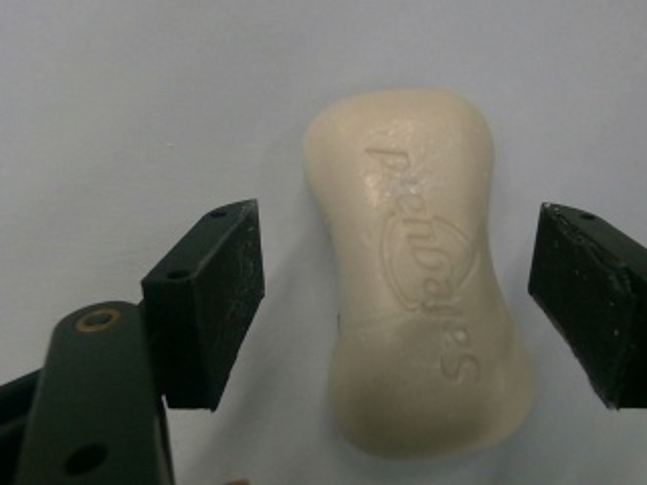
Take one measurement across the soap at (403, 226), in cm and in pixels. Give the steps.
Actual size ≈ 9.1 cm
Edge pixels: (381, 91), (441, 454)
Size in pixels = √((441 - 381)² + (454 - 91)²) = 368 px
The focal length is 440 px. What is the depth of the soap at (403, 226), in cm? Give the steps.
Distance = focal length × actual size / size in pixels = 440 × 9.1 / 368 = 10.9 cm
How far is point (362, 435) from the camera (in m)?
0.105
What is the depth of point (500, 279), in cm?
13.2
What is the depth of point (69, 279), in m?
0.125
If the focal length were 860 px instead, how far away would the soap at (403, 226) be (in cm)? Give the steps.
Distance = focal length × actual size / size in pixels = 860 × 9.1 / 368 = 21.3 cm
